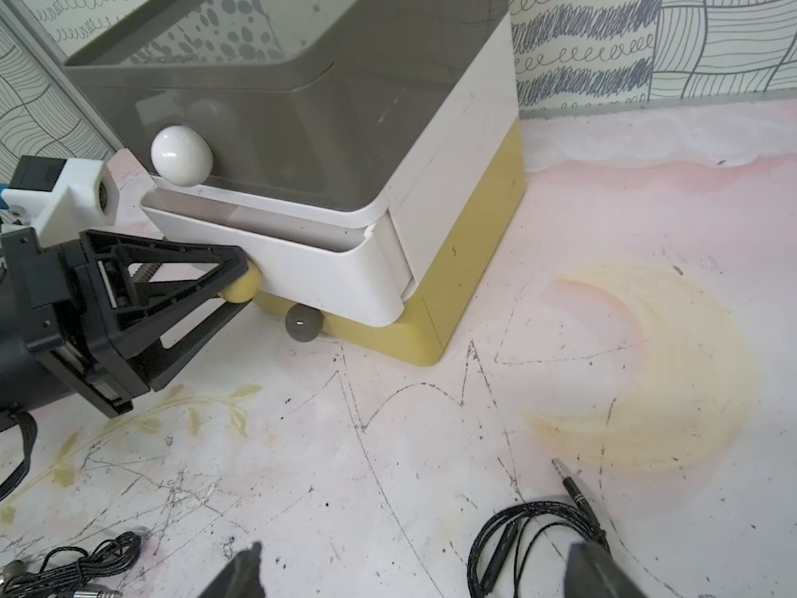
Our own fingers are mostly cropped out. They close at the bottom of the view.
In the gripper frame, how far must I translate up or down so I'm aligned with the black coil at <476, 581>?
A. 5.5 inches up
B. 5.5 inches down
Answer: B
Say whether the arm needs to shift left or right to align with the black coil at <476, 581>.
A. left
B. right
Answer: B
Could you estimate how far the black coil at <476, 581> is from the camera?
A. 2.2 inches
B. 4.6 inches
C. 9.5 inches
Answer: C
